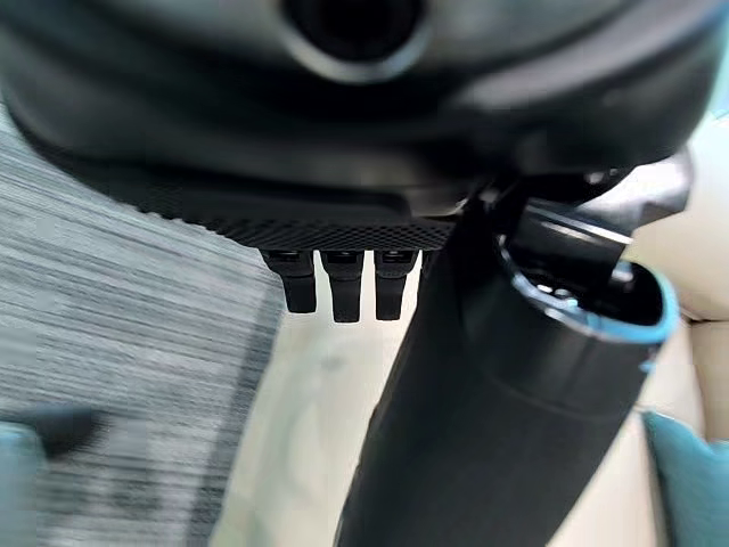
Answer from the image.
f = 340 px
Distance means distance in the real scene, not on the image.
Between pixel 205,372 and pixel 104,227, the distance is twelve inches.
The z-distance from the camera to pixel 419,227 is three inches.
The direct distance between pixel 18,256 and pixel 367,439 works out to twenty-eight inches.
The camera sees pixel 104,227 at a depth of twenty-three inches.
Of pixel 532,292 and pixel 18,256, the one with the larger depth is pixel 18,256.
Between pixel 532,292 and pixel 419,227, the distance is one inch.
